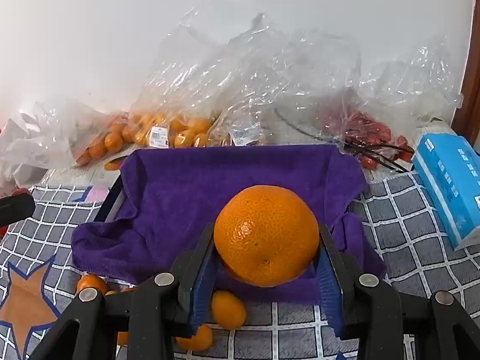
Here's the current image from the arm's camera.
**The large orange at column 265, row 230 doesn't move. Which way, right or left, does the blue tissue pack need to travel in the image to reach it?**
left

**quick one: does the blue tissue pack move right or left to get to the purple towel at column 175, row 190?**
left

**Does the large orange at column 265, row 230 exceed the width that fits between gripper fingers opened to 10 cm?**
nope

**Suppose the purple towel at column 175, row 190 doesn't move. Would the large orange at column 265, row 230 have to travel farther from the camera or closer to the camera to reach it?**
farther

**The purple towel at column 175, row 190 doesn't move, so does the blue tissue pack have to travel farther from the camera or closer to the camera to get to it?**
farther

